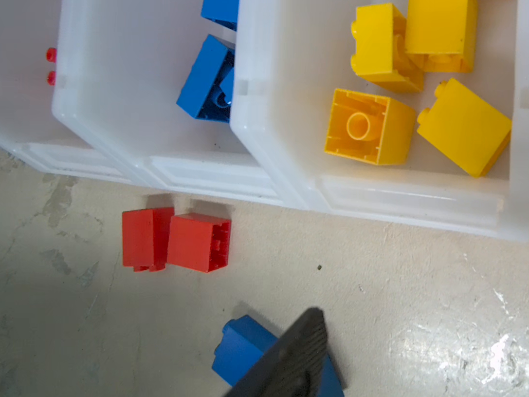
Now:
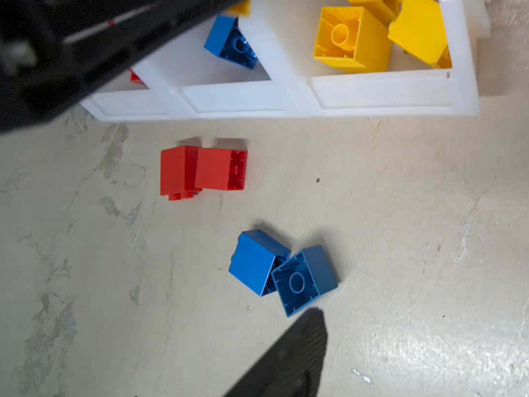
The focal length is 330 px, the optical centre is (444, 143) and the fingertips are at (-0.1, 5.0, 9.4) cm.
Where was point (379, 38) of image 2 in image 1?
[403, 125]
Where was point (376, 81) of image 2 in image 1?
[405, 192]
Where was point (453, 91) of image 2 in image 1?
[502, 219]
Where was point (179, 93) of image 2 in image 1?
[146, 166]
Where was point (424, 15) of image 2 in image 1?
[464, 110]
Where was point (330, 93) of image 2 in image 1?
[342, 193]
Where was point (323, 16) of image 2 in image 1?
[336, 100]
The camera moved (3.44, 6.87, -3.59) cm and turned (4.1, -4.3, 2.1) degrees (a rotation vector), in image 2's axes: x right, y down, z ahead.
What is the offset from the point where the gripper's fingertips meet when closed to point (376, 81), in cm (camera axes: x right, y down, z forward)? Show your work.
In image 1: (405, 192)
Lens distortion: small
Without the rotation = (405, 192) rotated by (-4.1, 4.3, -2.1) degrees = (432, 217)
Disparity in y = 217 − 81 = 136 px
Pixels from centre = 217 − 143 = 74 px
Depth = (focal length × move down − pixels from centre × move ahead) ÷ disparity = (330 × 6.87 − 74 × (-3.59)) ÷ 136 = (2267.1 − (-265.66)) ÷ 136 = 2532.76 ÷ 136 = 18.6 cm
Right of the camera ≈ -3.9 cm
Down from the camera ≈ -3.3 cm
From the fingertips = (right, down, depth) − fingertips = (-3.9, -3.3, 18.6) − (-0.1, 5.0, 9.4) = (-3.8, -8.3, 9.2) cm
Between the fingers? no
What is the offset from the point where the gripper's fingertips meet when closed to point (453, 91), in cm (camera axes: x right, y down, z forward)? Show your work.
In image 1: (502, 219)
Lens distortion: small
Without the rotation = (502, 219) rotated by (-4.1, 4.3, -2.1) degrees = (533, 243)
Disparity in y = 243 − 91 = 152 px
Pixels from centre = 243 − 143 = 100 px
Depth = (focal length × move down − pixels from centre × move ahead) ÷ disparity = (330 × 6.87 − 100 × (-3.59)) ÷ 152 = (2267.1 − (-359)) ÷ 152 = 2626.1 ÷ 152 = 17.3 cm
Right of the camera ≈ 0.4 cm
Down from the camera ≈ -2.5 cm
From the fingertips = (right, down, depth) − fingertips = (0.4, -2.5, 17.3) − (-0.1, 5.0, 9.4) = (0.5, -7.5, 7.9) cm
Between the fingers? no
